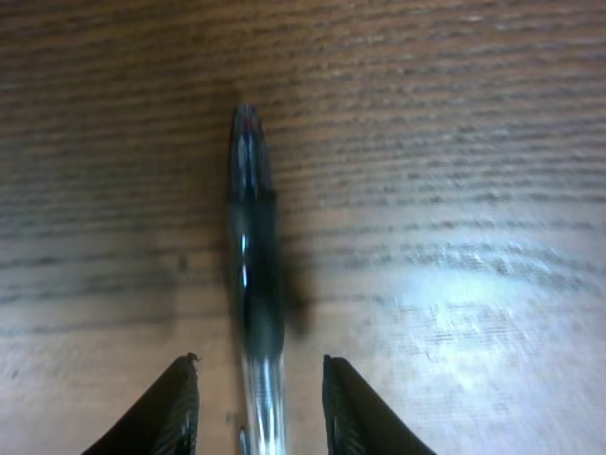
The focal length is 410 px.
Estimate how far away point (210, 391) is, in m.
0.117
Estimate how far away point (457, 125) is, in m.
0.086
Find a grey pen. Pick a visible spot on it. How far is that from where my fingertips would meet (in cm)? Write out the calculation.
Where the fingertips would meet: at (261, 376), depth ≈ 9.5 cm
Grey pen: at (256, 277), depth ≈ 9.3 cm
Forward = object depth - fingertip depth = 9.3 - 9.5 = -0.2 cm
Right of the fingertips ≈ -0.1 cm
Down from the fingertips ≈ -2.3 cm
Straight-line distance = sqrt(forward^2 + right^2 + down^2) = sqrt((-0.2)^2 + (-0.1)^2 + (-2.3)^2) = 2.3 cm
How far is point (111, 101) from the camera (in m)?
0.086
